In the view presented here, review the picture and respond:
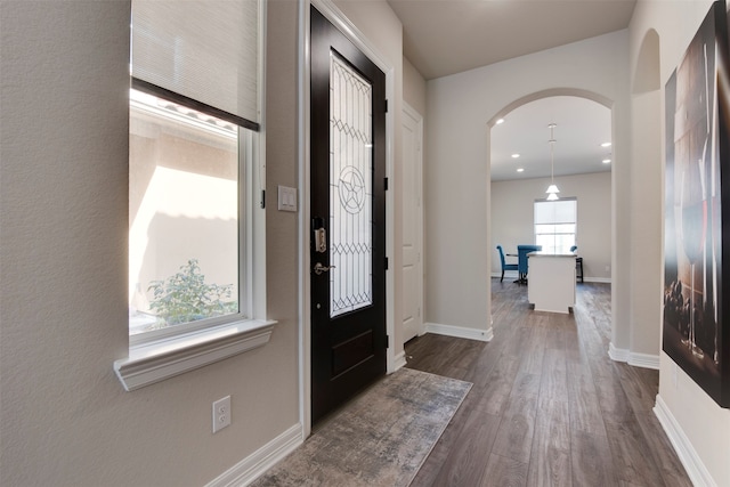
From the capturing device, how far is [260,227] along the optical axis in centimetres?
155

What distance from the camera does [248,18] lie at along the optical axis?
151 centimetres

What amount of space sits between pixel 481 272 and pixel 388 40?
96.7 inches

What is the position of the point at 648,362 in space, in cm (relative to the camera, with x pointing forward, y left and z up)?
(280, -244, -102)

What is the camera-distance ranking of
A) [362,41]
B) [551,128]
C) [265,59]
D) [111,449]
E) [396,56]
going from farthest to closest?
[551,128] → [396,56] → [362,41] → [265,59] → [111,449]

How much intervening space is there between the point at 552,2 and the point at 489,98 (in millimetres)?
1008

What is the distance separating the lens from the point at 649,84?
2744 mm

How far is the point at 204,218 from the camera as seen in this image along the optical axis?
1419mm

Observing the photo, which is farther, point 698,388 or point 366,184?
point 366,184

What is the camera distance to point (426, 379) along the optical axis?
2568 mm

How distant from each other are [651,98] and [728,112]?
2062 millimetres

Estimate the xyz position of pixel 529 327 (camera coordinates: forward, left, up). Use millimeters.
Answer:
(4098, -2073, -1061)

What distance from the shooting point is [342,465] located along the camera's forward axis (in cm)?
158

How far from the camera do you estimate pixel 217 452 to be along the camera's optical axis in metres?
1.35

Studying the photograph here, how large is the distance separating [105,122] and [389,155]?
6.49ft

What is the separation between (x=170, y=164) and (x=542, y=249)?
968 centimetres

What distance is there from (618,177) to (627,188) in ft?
0.42

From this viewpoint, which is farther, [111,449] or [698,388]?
[698,388]

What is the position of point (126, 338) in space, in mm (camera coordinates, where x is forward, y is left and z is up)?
(1081, 793, -314)

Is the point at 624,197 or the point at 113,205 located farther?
the point at 624,197

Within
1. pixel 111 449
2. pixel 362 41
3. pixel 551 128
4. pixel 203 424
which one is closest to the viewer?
pixel 111 449

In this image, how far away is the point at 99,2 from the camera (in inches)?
40.6

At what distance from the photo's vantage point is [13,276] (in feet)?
2.85
